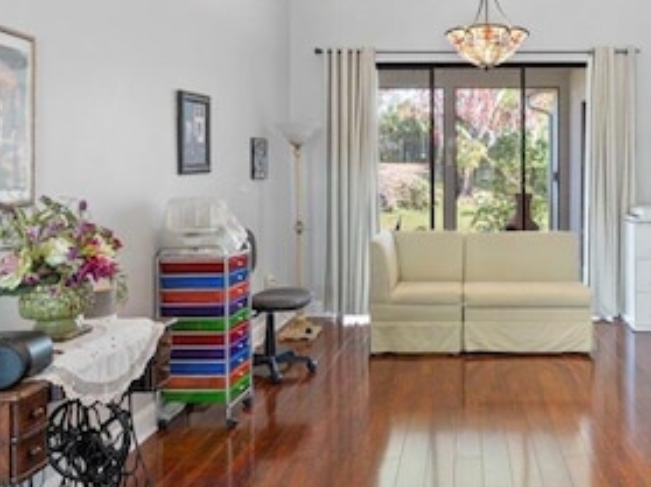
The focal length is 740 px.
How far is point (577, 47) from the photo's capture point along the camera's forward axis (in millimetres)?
6545

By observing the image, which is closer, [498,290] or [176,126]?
[176,126]

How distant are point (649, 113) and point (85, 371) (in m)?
5.67

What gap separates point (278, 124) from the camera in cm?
636

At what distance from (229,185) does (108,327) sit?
2.62m

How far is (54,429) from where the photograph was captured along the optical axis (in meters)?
2.84

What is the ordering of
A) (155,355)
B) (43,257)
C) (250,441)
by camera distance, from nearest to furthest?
(43,257) < (155,355) < (250,441)

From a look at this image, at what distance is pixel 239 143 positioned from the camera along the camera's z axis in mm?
5729

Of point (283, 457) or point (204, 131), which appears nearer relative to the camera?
point (283, 457)

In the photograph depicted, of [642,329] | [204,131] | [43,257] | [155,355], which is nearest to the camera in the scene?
[43,257]

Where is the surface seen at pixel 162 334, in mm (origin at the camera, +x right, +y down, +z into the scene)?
(-642, 363, 3279)

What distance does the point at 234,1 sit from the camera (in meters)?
5.47

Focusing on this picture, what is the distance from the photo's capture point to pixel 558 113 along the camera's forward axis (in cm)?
687

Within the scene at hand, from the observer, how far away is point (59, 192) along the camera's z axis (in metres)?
3.35

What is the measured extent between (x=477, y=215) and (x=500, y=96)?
1184 millimetres

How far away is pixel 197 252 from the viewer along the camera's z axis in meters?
4.21

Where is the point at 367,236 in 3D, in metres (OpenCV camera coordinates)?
(0.42, -0.07, 6.92)

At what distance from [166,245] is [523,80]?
407cm

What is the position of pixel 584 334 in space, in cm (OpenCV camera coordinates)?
(193, 68, 534)

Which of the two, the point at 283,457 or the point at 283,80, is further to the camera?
the point at 283,80

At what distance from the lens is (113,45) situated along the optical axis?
148 inches

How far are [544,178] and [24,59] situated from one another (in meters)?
5.12

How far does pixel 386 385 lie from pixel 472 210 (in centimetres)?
272
